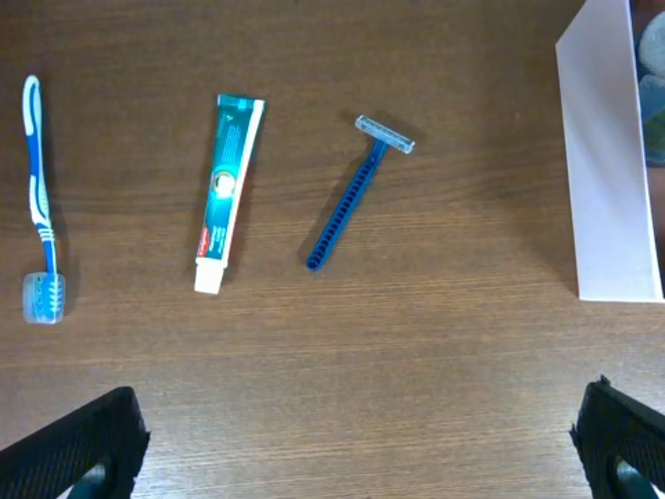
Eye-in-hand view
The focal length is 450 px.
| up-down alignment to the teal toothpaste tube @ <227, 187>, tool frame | down: 1.1 inches |
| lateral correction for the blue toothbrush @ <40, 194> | left |
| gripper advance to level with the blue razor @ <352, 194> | 9.3 inches |
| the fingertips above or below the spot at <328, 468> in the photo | above |
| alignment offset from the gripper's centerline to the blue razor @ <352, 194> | left: 0.3 inches, down: 1.3 inches |
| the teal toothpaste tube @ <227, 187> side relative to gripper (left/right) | left |
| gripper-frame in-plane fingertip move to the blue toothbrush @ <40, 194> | left: 9.4 inches, down: 1.4 inches |
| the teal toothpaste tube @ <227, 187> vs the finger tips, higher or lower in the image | higher |
